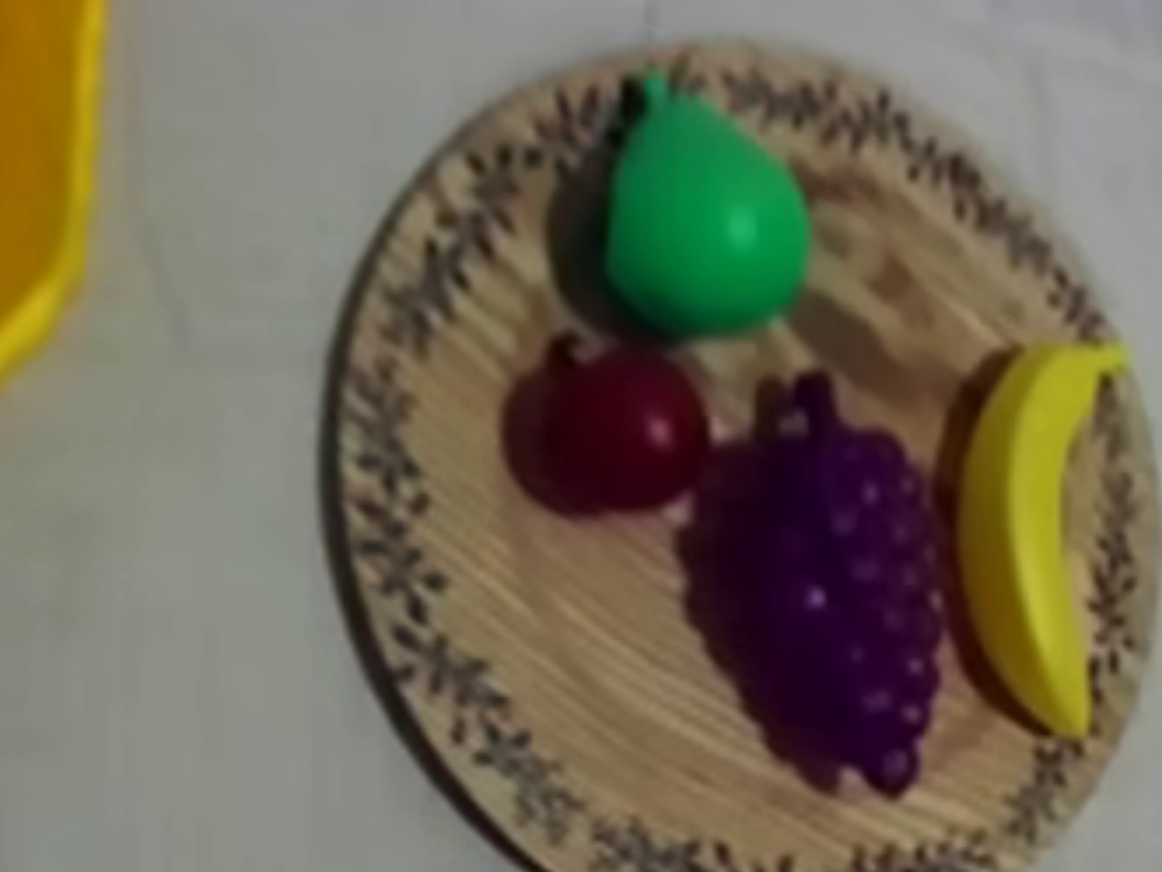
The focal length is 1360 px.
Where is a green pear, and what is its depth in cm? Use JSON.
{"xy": [698, 222], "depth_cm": 39.4}
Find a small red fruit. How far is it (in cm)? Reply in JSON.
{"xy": [610, 425], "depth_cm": 39.1}
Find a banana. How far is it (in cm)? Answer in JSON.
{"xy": [1023, 530], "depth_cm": 45.4}
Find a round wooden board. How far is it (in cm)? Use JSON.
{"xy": [533, 688], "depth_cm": 41.2}
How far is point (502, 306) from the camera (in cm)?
42.2
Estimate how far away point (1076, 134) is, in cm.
54.3
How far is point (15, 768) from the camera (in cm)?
35.8
